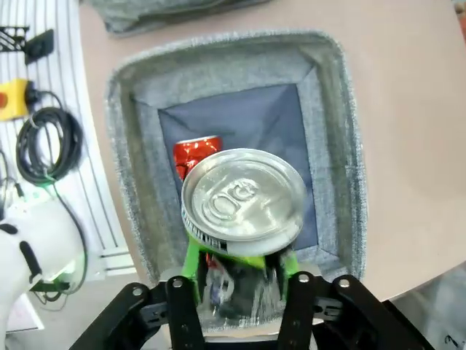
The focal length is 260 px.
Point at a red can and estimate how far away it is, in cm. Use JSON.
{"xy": [190, 152], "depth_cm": 24.6}
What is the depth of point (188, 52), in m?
0.224
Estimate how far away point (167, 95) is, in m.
0.278
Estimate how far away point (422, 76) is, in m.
0.290
